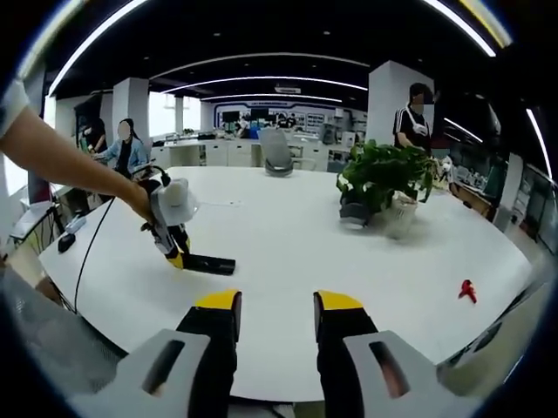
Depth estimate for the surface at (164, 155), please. 2658 mm
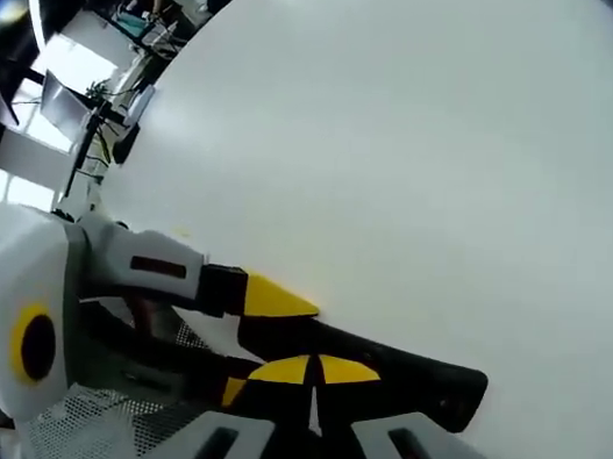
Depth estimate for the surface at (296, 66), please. 217 mm
